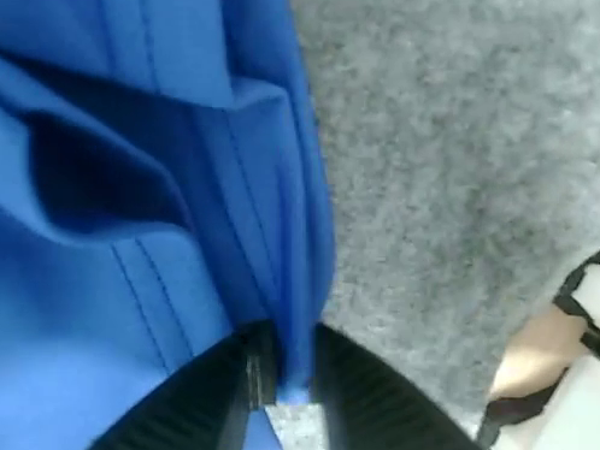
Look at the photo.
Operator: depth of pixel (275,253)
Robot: 0.11 meters
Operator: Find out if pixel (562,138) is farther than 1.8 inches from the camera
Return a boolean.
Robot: True
